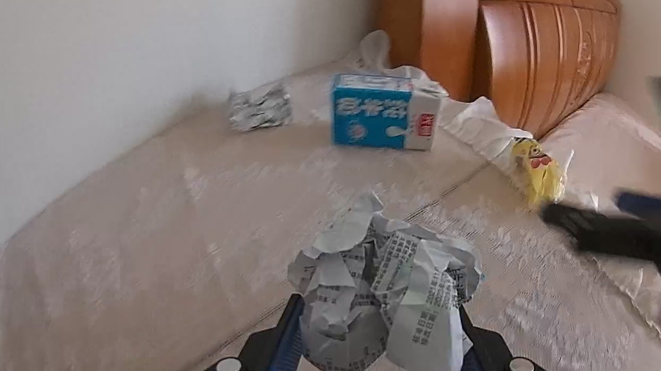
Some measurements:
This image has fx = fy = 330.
* **larger camera distance the foil wrapper at (262,107) or the milk carton:** The foil wrapper
* **width of the milk carton:** 10.0 centimetres
* **range the paper at (380,283) to the yellow wrapper at (543,172):** 26.8 centimetres
* **camera proximity the paper at (380,283) vs the yellow wrapper at (543,172):** The paper
